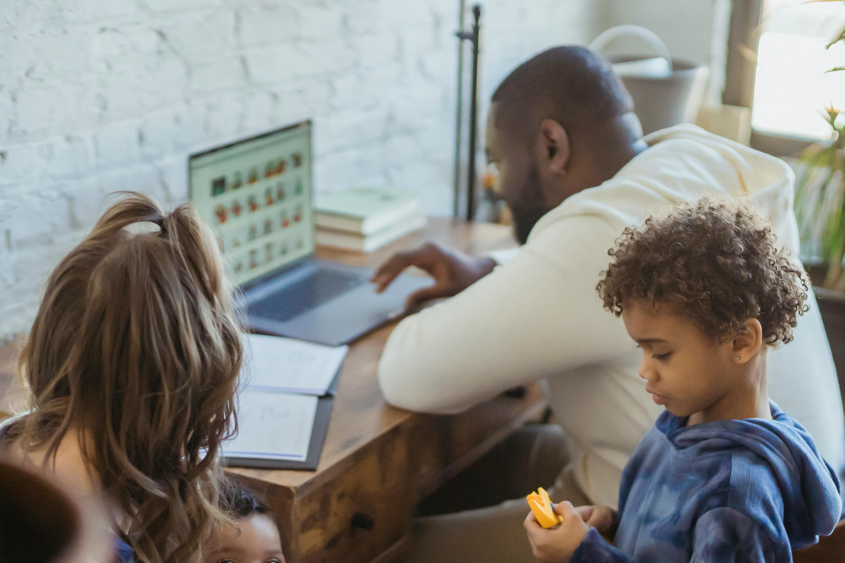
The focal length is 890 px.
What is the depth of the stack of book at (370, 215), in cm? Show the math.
Endpoints: (314, 220), (426, 220)
Real size ≈ 25.0 cm
Size in pixels = 426 - 314 = 112 px
Distance = focal length · real size / size in pixels = 890 · 25.0 / 112 = 198.7 cm
